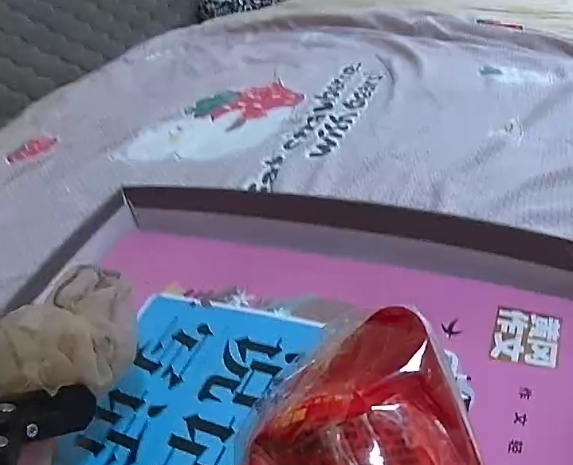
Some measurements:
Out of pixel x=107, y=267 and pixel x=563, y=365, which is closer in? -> pixel x=563, y=365
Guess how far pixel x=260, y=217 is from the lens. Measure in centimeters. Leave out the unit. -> 28.0
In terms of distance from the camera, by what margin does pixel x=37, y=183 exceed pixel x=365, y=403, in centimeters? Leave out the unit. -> 36.1
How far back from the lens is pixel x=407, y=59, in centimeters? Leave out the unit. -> 51.5
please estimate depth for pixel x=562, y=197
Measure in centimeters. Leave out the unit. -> 27.9
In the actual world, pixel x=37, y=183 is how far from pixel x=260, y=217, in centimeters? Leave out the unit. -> 28.5
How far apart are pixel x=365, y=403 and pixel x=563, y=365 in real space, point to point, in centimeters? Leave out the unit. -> 14.4
